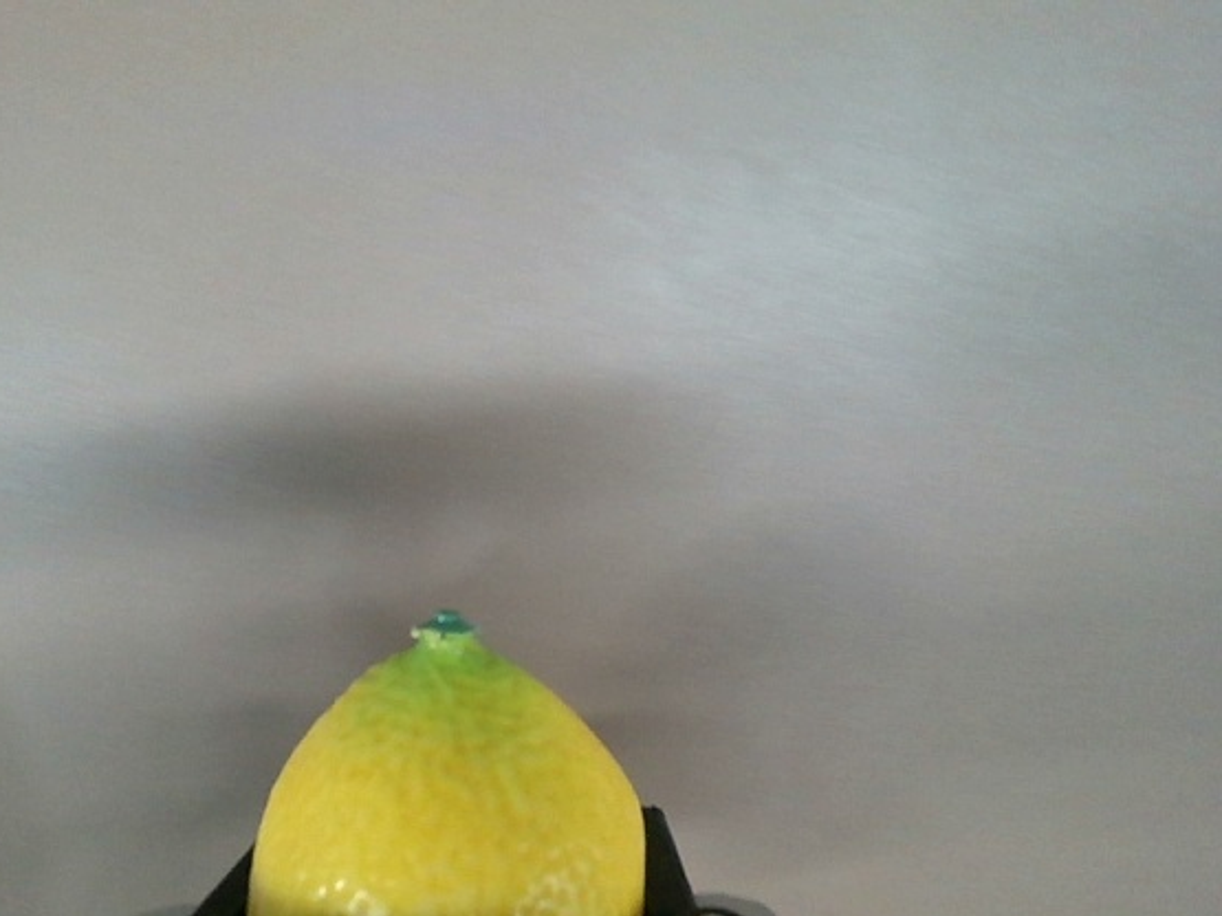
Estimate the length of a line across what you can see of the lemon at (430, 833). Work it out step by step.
Actual size ≈ 5.7 cm
Opposite edges: (258, 833), (641, 833)
Size in pixels = 641 - 258 = 383 px
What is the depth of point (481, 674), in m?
0.136
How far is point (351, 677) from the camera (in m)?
0.221
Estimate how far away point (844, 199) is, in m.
0.189
